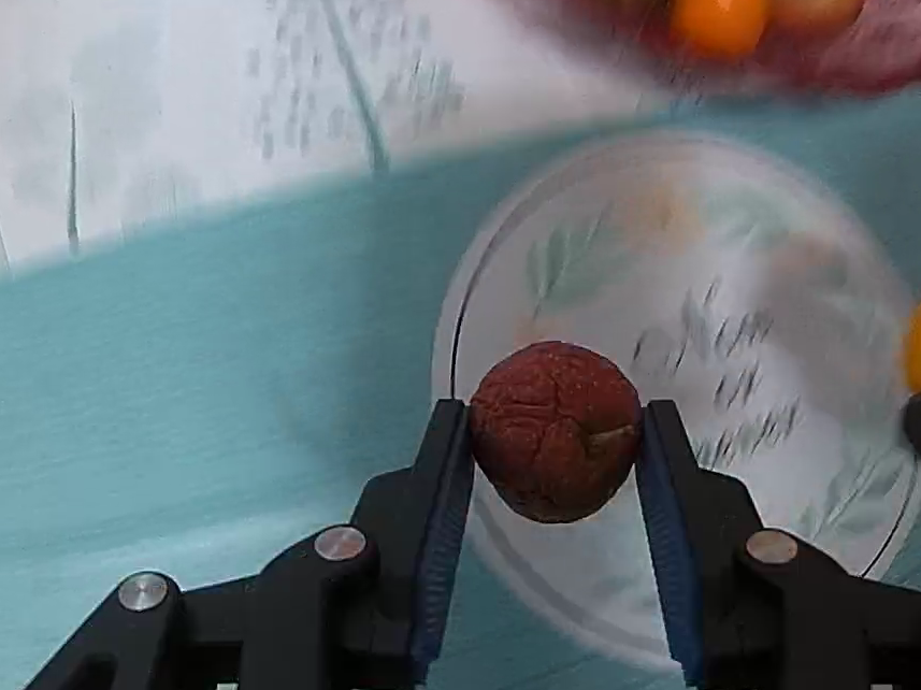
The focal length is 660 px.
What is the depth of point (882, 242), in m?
0.272
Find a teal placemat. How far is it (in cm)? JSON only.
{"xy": [66, 387], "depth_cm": 18.7}
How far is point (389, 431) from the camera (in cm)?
20.6
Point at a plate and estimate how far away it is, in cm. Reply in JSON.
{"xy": [764, 215], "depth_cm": 26.5}
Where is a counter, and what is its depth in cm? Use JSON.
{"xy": [12, 43], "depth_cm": 23.5}
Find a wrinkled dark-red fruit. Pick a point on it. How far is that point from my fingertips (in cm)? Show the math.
Where the fingertips would meet: pixel (542, 427), depth ≈ 13.1 cm
Wrinkled dark-red fruit: pixel (555, 446), depth ≈ 10.7 cm
Forward = object depth − fingertip depth = 10.7 − 13.1 = -2.4 cm
Right of the fingertips ≈ 0.2 cm
Down from the fingertips ≈ -0.3 cm
Total distance = √(forward² + right² + down²) = √((-2.4)² + 0.2² + (-0.3)²) = 2.4 cm
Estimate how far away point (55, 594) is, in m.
0.158
